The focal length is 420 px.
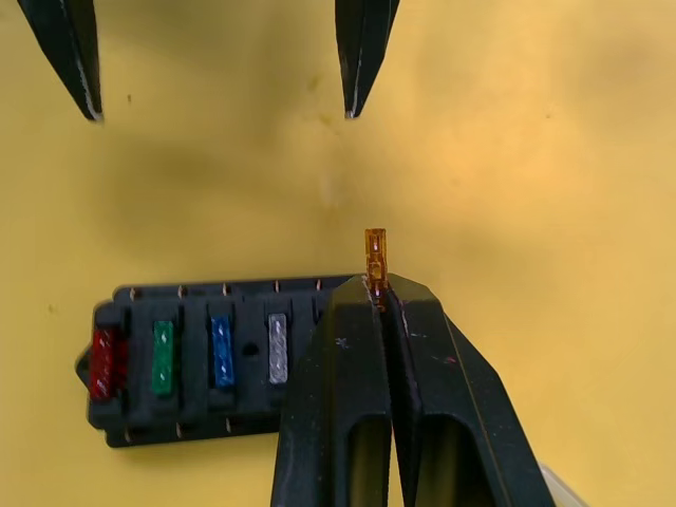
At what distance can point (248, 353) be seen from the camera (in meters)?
0.120

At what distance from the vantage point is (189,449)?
130 millimetres

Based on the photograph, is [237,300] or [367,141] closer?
[237,300]

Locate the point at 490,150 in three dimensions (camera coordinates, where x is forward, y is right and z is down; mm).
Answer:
(174, 66, -44)

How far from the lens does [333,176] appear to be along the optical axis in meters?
0.162

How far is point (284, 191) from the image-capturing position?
15.8cm

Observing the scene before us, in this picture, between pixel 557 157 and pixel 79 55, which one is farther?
pixel 557 157

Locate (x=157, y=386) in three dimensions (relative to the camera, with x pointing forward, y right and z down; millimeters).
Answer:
(111, -49, 36)

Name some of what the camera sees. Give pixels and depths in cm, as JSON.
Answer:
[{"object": "yellow fuse", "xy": [376, 255], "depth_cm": 9.3}]

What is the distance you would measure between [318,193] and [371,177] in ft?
0.074

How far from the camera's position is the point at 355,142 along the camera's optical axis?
16.7cm

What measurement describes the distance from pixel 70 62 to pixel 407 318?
106 mm

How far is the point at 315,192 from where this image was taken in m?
0.159

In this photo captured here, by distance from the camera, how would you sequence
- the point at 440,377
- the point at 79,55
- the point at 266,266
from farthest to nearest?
the point at 266,266
the point at 79,55
the point at 440,377

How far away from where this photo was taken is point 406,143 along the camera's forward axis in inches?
6.68

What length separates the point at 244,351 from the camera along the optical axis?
0.393ft

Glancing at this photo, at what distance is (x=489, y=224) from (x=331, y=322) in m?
0.114

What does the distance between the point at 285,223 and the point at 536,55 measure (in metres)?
0.146
